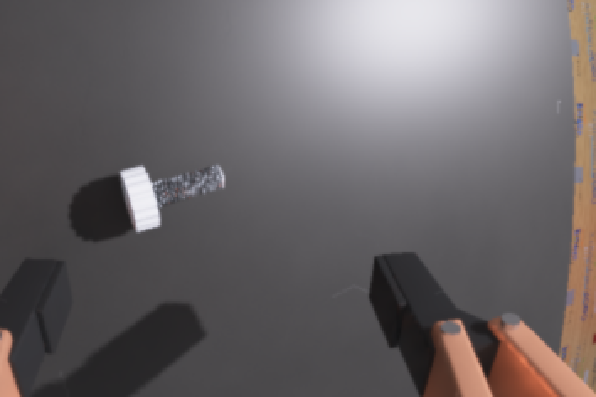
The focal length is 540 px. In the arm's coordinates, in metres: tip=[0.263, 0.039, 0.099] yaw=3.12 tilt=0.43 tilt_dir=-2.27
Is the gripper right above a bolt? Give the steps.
Bolt: at (164, 192)
Going straight down, the gripper lands at: (187, 253)
Error right in the picture ≈ -0.009 m
Error up in the picture ≈ 0.022 m
Picture right, in the arm's axes = (cos(yaw), sin(yaw)) = (cos(3.12), sin(3.12)) = (-1.000, 0.022)
Picture up, in the arm's axes = (-sin(yaw), cos(yaw)) = (-0.022, -1.000)
Move = error right × picture right + error up × picture up = -0.009 × (-1.000, 0.022) + 0.022 × (-0.022, -1.000) = (0.009, -0.022) m
New position = tip + move = (0.263, 0.039) + (0.009, -0.022) = (0.272, 0.017) m
Distance to move = √(0.009² + (-0.022)²) = 0.024 m
Lined up (within 0.02 m)? 0.024 ≥ 0.02, so no
